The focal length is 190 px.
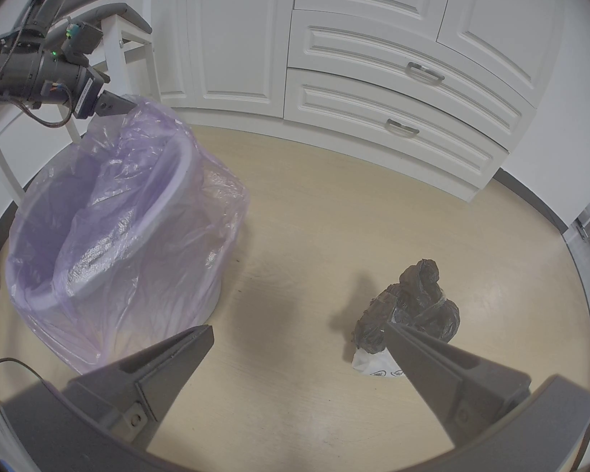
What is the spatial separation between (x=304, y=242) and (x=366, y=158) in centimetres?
44.9

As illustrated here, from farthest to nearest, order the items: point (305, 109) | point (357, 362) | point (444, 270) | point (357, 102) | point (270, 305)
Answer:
point (305, 109) > point (357, 102) > point (444, 270) > point (270, 305) > point (357, 362)

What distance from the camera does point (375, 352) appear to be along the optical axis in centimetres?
21.0

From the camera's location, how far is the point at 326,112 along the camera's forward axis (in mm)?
539

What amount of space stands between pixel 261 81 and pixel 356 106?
0.329m

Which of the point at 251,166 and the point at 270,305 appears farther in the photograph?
the point at 251,166

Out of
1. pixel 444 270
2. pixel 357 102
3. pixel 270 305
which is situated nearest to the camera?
pixel 270 305

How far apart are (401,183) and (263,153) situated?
0.484 metres

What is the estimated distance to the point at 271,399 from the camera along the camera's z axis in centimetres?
21.7

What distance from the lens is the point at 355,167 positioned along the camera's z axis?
597 mm

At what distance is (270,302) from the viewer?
0.311m

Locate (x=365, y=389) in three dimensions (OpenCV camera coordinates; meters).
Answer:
(0.112, 0.242, 0.233)

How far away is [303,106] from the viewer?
0.546 m

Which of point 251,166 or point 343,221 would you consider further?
point 251,166

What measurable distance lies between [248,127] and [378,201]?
0.573m

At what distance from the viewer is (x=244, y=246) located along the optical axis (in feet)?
1.227

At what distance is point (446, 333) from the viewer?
0.476 ft

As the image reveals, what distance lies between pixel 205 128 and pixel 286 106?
39.7 centimetres

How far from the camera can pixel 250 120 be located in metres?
0.649

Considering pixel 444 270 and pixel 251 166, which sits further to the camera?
pixel 251 166

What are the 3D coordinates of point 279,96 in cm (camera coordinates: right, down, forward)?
(-5.4, -47.2, 54.0)

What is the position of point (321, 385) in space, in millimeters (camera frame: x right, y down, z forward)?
(41, 227, 236)

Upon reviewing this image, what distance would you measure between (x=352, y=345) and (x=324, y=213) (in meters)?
0.295
